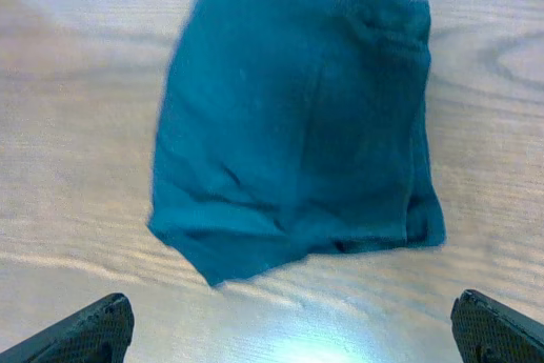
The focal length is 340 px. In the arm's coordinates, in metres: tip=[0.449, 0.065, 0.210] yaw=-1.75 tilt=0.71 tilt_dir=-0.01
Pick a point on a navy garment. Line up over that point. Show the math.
Navy garment: at (291, 174)
Where the gripper would land: (326, 286)
Gap right in the image ≈ -0.029 m
Gap up in the image ≈ 0.097 m
Image right, in the arm's axes = (cos(yaw), sin(yaw)) = (cos(-1.75), sin(-1.75)) = (-0.178, -0.984)
Image up, in the arm's axes = (-sin(yaw), cos(yaw)) = (0.984, -0.178)
Move = gap right × image right + gap up × image up = -0.029 × (-0.178, -0.984) + 0.097 × (0.984, -0.178) = (0.101, 0.011) m
New position = tip + move = (0.449, 0.065) + (0.101, 0.011) = (0.550, 0.076) m
Distance to move = √(0.101² + 0.011²) = 0.102 m
Lined up to begin with (within 0.02 m)? 0.102 ≥ 0.02, so no
